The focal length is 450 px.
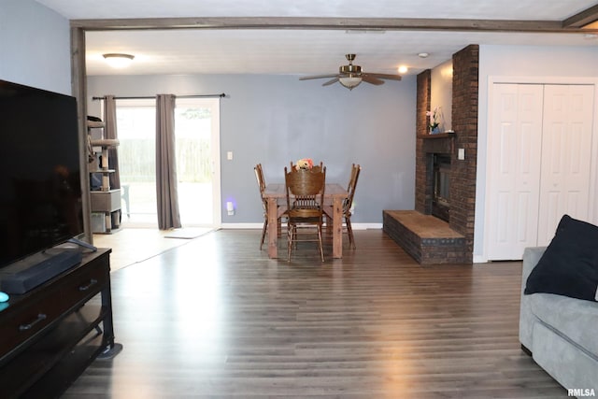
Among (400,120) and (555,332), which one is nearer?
(555,332)

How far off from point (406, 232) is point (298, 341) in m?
2.96

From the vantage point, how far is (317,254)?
5297 mm

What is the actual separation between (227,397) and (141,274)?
2565 mm

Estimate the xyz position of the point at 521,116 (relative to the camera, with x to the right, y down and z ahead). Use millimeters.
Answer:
(2383, -889, 4859)

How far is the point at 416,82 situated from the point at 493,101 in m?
2.33

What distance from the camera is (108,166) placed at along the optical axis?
6871 millimetres

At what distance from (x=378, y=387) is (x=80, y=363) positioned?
1.57m

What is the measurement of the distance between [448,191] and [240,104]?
130 inches

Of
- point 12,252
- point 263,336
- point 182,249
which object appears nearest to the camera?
point 12,252

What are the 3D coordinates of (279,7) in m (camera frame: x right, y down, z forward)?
(-0.15, -1.49, 3.53)

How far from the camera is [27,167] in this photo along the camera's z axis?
2236 mm

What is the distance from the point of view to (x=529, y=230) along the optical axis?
5000mm

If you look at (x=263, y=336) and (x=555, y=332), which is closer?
(x=555, y=332)

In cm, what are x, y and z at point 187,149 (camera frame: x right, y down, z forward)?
(-175, -79, 712)

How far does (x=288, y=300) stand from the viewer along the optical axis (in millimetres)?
3723

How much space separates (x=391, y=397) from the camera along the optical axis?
7.38ft

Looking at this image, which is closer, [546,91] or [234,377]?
[234,377]

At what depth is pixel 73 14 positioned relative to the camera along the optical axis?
365 centimetres

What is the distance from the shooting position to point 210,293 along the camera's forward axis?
388 centimetres

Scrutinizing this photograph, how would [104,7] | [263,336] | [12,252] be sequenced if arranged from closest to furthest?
[12,252] < [263,336] < [104,7]

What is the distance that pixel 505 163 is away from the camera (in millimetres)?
4895

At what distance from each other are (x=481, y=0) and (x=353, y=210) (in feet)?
13.7
